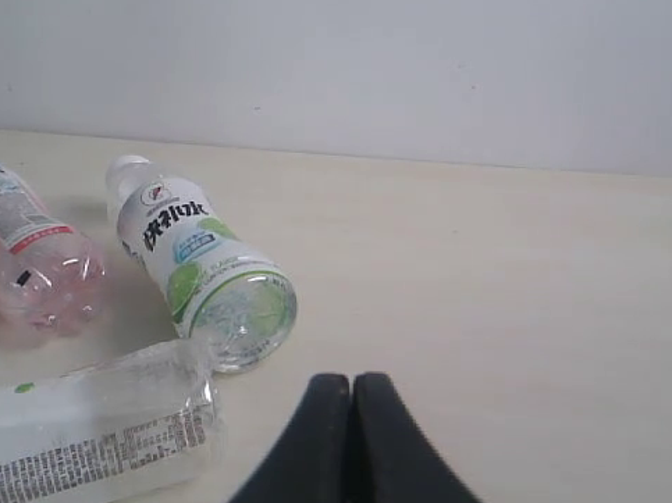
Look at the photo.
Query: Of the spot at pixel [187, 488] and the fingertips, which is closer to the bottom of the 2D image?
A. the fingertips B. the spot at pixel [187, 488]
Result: B
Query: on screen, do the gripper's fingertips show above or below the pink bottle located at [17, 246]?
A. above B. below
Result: B
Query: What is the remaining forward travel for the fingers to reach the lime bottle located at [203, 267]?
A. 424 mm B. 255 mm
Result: B
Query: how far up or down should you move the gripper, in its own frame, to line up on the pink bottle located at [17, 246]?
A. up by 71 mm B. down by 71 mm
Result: B
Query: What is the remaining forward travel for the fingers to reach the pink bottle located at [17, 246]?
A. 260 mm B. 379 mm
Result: A
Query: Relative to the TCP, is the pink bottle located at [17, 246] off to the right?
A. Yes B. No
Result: B
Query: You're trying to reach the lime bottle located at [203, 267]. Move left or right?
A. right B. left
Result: B
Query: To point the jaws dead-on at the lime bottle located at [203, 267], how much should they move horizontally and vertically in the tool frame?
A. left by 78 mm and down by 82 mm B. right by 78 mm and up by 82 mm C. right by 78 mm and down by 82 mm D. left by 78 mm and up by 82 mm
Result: A
